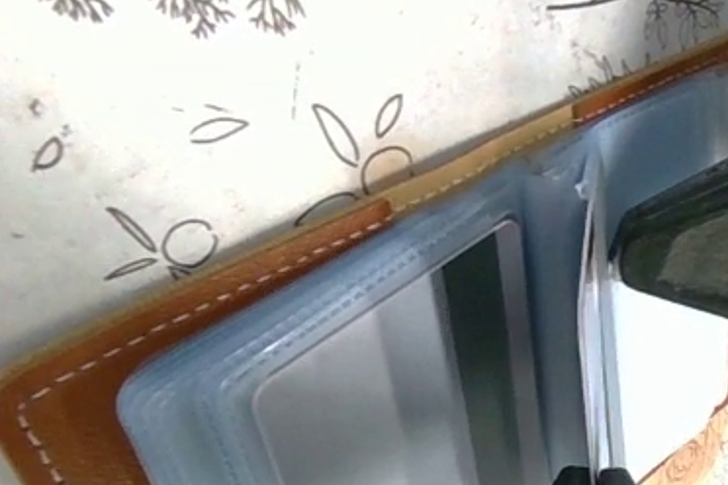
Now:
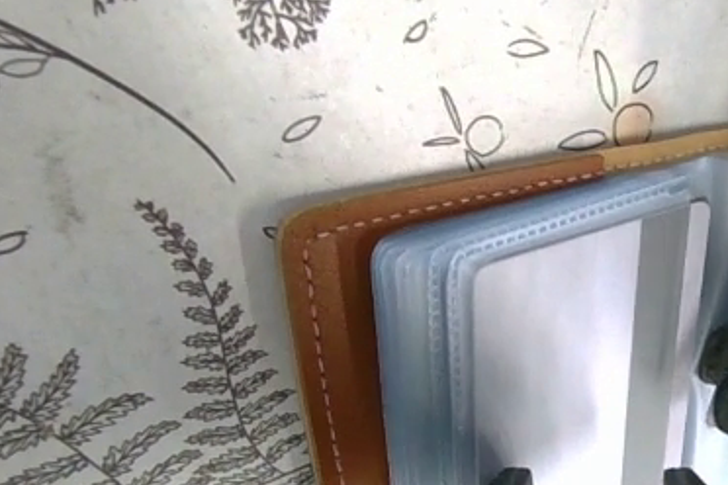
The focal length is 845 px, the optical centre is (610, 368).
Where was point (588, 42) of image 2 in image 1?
[300, 98]
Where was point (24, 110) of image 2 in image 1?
out of view
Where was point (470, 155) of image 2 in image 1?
[177, 270]
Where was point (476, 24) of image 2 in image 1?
[134, 121]
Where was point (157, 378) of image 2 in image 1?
out of view
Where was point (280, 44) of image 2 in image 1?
out of view
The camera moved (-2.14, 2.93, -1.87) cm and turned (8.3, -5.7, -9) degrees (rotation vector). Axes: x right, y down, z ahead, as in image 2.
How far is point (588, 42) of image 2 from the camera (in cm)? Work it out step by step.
Same point in image 1: (300, 98)
Lens distortion: small
Corrected for the turn = (300, 98) rotated by (-8.3, 5.7, 9) degrees = (435, 198)
Parallax in y = 198 - 42 = 156 px
Pixels from centre = 198 - 368 = -170 px
Depth = (focal length * move down - pixels from centre * move ahead) / parallax = (845 * 2.93 - (-170) * (-1.87)) / 156 = (2475.85 - 317.9) / 156 = 2157.95 / 156 = 13.8 cm
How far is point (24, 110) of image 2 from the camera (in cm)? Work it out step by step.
Same point in image 1: out of view, so can't triangulate
Depth ~ 9.2 cm
